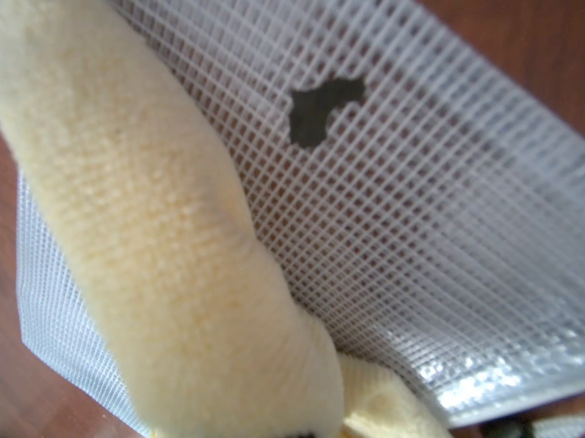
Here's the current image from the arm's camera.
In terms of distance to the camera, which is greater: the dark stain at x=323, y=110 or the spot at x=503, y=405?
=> The spot at x=503, y=405
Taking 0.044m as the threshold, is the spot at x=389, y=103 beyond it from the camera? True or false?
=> True
